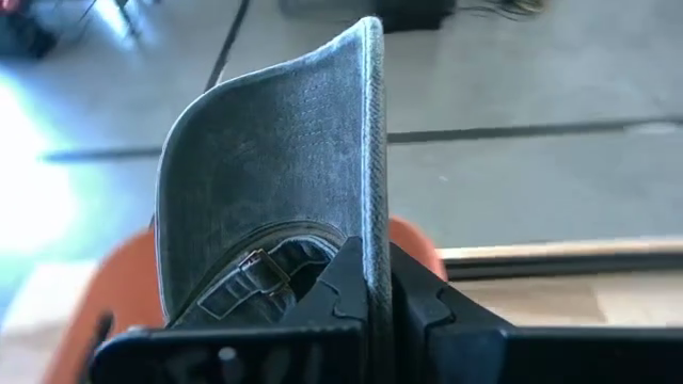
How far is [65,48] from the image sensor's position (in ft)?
9.587

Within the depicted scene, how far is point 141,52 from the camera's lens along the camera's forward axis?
9.380 ft

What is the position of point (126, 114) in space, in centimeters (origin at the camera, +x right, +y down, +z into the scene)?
(-147.0, -54.3, 230.9)

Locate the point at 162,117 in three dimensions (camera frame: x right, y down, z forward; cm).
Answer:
(-120.1, -51.2, 227.0)

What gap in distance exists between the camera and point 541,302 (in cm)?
39.7

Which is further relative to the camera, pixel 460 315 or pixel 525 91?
pixel 525 91

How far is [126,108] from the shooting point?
7.726 ft

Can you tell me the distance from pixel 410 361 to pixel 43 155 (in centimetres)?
273.8

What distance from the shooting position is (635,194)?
1.599 metres

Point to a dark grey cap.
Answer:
(278, 182)

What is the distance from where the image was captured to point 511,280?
416 mm

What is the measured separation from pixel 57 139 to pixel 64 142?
7.0cm

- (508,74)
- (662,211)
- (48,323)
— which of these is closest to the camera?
(48,323)

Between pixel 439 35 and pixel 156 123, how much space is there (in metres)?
2.058

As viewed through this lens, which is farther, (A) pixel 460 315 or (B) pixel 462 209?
(B) pixel 462 209

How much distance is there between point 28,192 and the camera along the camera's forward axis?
1.875m

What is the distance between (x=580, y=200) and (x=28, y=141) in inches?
124.90

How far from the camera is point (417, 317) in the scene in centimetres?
6.4
